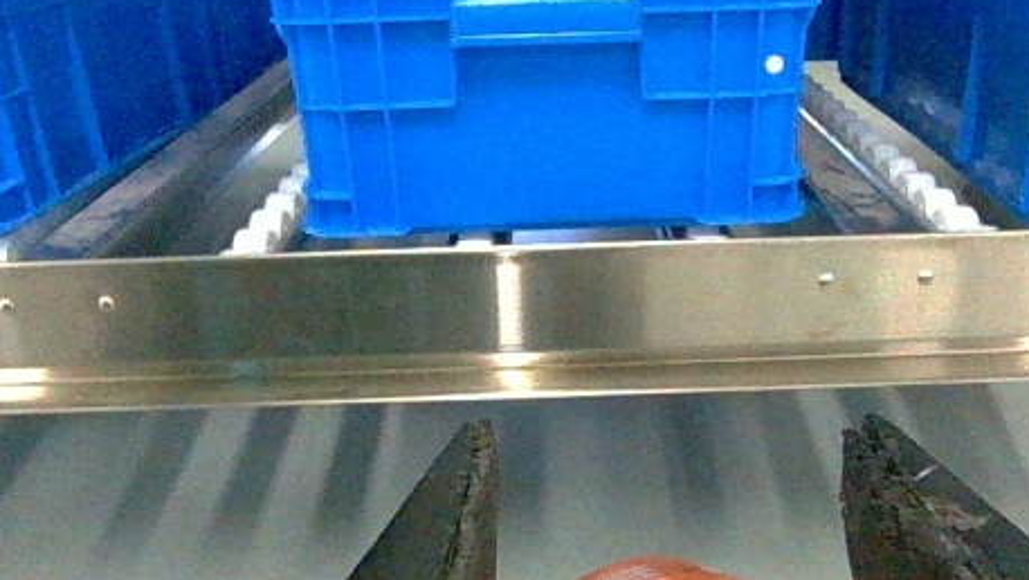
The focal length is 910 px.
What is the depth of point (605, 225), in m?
0.56
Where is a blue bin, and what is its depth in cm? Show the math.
Location: (587, 68)
Endpoints: (298, 79), (801, 64)
Apparent span = √((801 − 298)² + (79 − 64)²) = 503 px
Actual span ≈ 28.9 cm
Distance from the camera = focal length × actual span ÷ apparent span = 910 × 28.9 ÷ 503 = 52.3 cm
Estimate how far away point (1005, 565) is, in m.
0.07
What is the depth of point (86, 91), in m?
0.66
